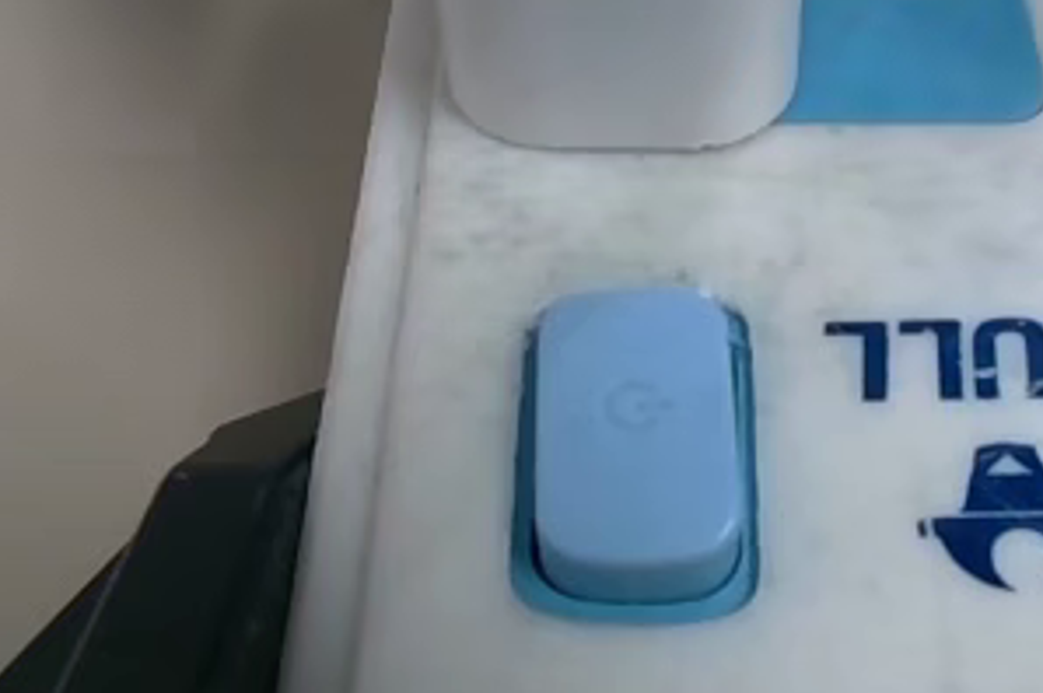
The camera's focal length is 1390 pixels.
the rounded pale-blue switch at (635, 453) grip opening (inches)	0.4
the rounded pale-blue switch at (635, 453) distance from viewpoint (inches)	2.8
